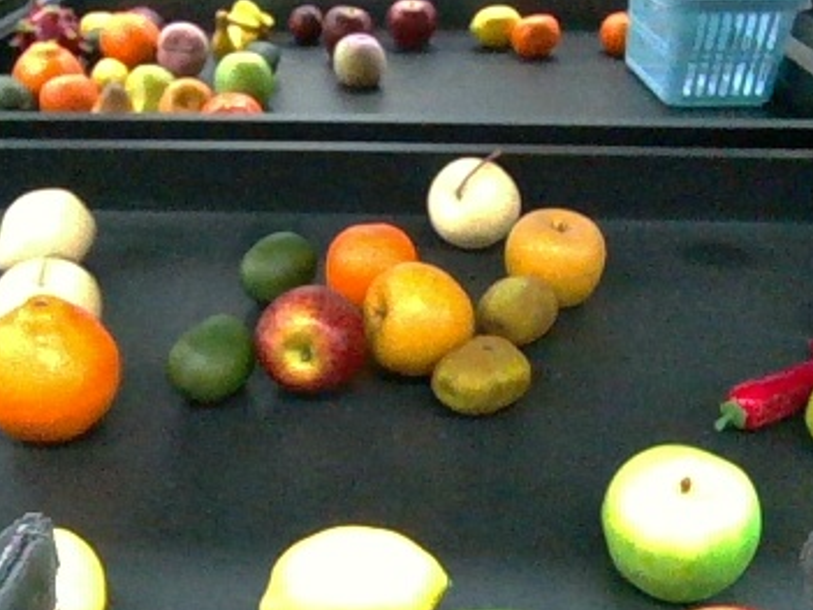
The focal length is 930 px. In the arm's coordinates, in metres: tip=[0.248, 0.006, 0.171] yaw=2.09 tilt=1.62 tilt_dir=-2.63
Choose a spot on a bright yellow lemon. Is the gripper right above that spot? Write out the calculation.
Bright yellow lemon: pixel (353, 594)
Spot straight below the gripper: below the image
Offset right in the image: about -0.012 m
Offset up in the image: about 0.293 m
Image right, in the arm's axes = (cos(yaw), sin(yaw)) = (cos(2.09), sin(2.09)) = (-0.496, 0.868)
Image up, in the arm's axes = (-sin(yaw), cos(yaw)) = (-0.868, -0.496)
Move = offset right * image right + offset up * image up = -0.012 * (-0.496, 0.868) + 0.293 * (-0.868, -0.496) = (-0.248, -0.156) m
Goal = tip + move = (0.248, 0.006) + (-0.248, -0.156) = (0.000, -0.150) m
Length of the move = sqrt((-0.248)^2 + (-0.156)^2) = 0.293 m
Lined up (within 0.02 m)? 0.293 >= 0.02, so no
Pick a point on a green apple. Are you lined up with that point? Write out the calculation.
Green apple: pixel (682, 520)
Spot straight below the gripper: below the image
Offset right in the image: about 0.168 m
Offset up in the image: about 0.327 m
Image right, in the arm's axes = (cos(yaw), sin(yaw)) = (cos(2.09), sin(2.09)) = (-0.496, 0.868)
Image up, in the arm's axes = (-sin(yaw), cos(yaw)) = (-0.868, -0.496)
Move = offset right * image right + offset up * image up = 0.168 * (-0.496, 0.868) + 0.327 * (-0.868, -0.496) = (-0.367, -0.016) m
Goal = tip + move = (0.248, 0.006) + (-0.367, -0.016) = (-0.119, -0.010) m
Length of the move = sqrt((-0.367)^2 + (-0.016)^2) = 0.367 m
Lined up (within 0.02 m)? 0.367 >= 0.02, so no
